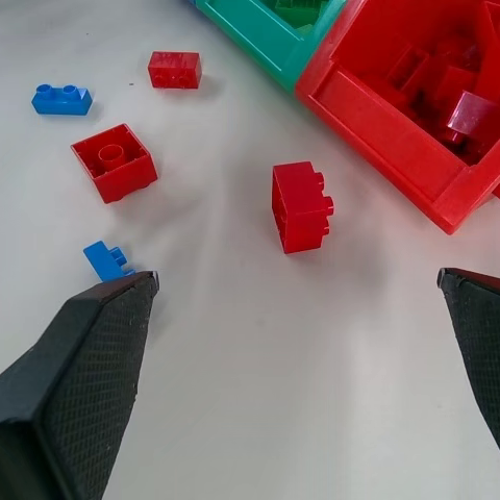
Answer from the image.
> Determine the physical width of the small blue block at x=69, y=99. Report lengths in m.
0.015 metres.
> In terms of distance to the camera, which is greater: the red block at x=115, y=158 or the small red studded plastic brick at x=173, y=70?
The small red studded plastic brick.
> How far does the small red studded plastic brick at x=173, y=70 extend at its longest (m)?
0.033 metres.
